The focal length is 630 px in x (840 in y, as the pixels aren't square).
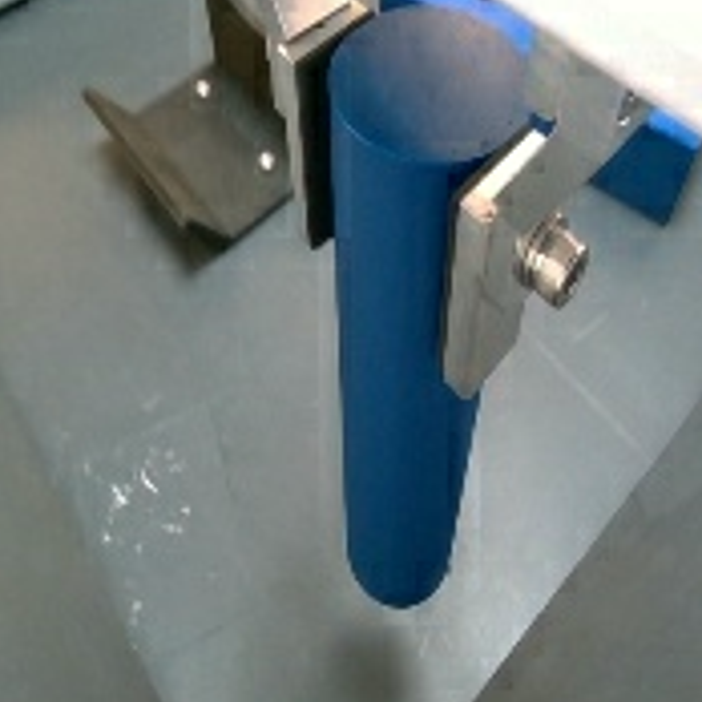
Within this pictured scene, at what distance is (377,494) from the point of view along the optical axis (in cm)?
17.8

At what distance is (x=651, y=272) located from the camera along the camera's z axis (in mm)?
395

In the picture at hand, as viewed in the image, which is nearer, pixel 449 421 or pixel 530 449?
pixel 449 421

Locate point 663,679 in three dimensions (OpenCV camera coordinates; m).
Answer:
(0.116, 0.092, 0.224)

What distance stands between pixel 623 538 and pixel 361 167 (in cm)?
23.6

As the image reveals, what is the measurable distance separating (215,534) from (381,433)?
186 mm

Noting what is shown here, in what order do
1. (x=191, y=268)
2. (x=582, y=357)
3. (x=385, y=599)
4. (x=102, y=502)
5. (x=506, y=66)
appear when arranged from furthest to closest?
(x=191, y=268)
(x=582, y=357)
(x=102, y=502)
(x=385, y=599)
(x=506, y=66)

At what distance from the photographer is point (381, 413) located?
0.157 meters

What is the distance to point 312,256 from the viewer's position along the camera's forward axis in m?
0.404

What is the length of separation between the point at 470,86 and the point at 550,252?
0.034 m

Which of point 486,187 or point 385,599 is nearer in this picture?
point 486,187

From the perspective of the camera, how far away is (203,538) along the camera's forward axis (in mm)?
320

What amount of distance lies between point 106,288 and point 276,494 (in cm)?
15.4

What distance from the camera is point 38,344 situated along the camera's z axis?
0.376 meters

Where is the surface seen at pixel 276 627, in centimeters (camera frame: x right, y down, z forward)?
(-3.6, 10.0, 29.9)

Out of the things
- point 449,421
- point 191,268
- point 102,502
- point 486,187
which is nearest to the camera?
point 486,187

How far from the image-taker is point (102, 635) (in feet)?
0.926

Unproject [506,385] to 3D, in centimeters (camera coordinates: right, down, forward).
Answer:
(8.9, 1.5, 35.9)

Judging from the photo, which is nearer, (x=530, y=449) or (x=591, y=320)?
(x=530, y=449)

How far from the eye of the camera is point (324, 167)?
5.69 inches

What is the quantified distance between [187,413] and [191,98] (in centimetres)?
19.5

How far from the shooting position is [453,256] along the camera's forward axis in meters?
0.120

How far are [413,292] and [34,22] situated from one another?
1.653 ft
